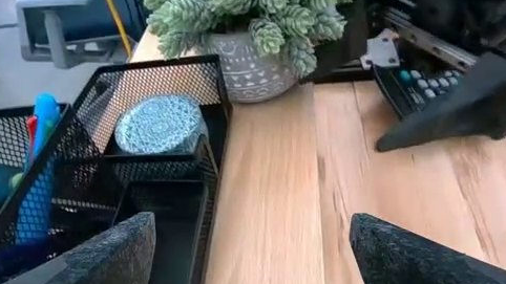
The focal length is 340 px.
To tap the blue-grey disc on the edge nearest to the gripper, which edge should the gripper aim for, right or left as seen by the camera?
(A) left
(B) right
B

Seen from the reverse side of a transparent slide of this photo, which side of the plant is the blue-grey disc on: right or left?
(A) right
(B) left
A

